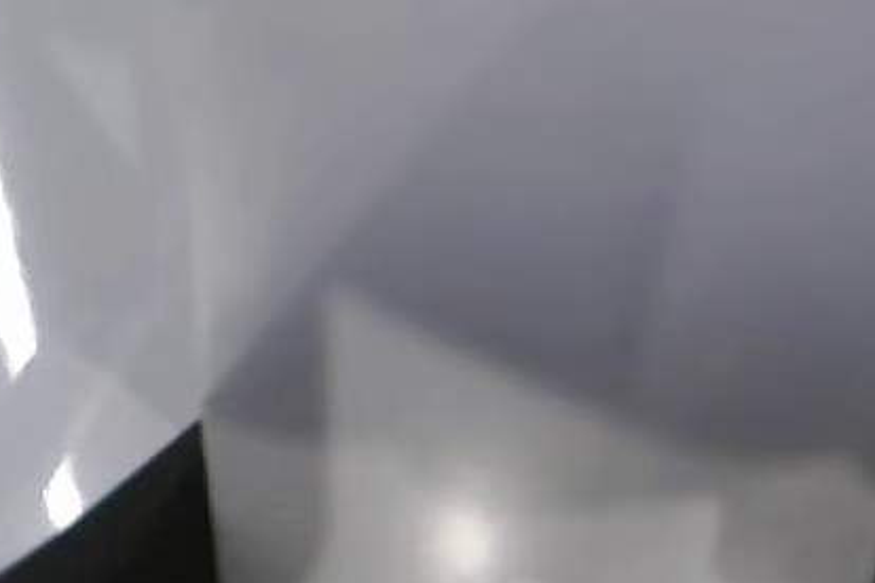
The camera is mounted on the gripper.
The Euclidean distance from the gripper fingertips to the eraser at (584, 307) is 41 mm.
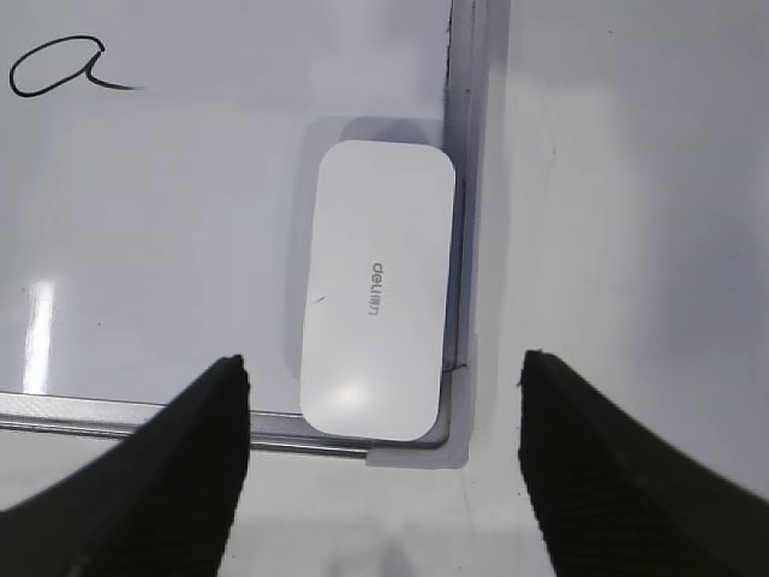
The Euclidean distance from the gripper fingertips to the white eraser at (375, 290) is 138 mm.
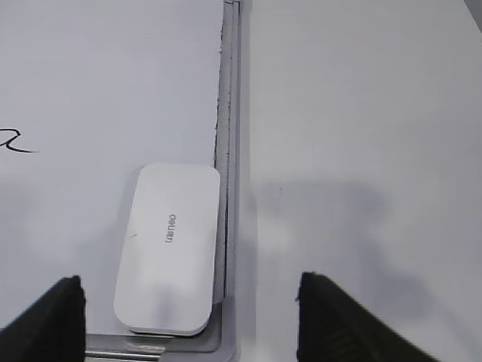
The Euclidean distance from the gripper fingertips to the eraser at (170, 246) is 190 mm.
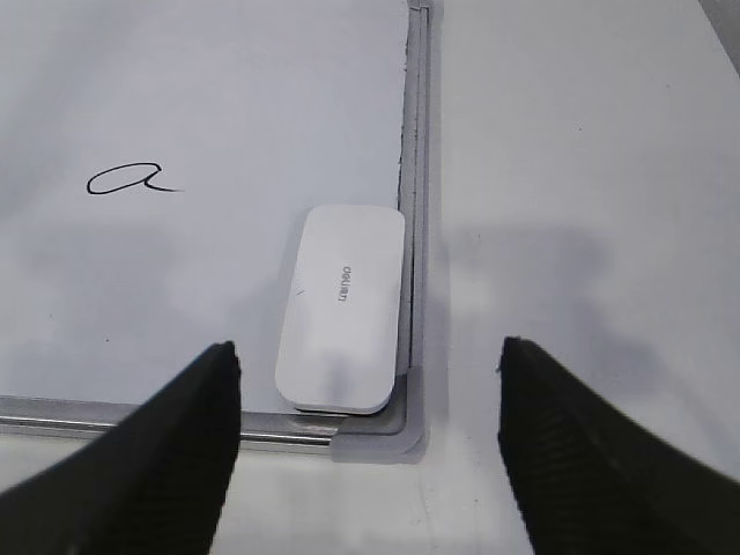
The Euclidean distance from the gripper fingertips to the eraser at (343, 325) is 184 mm.
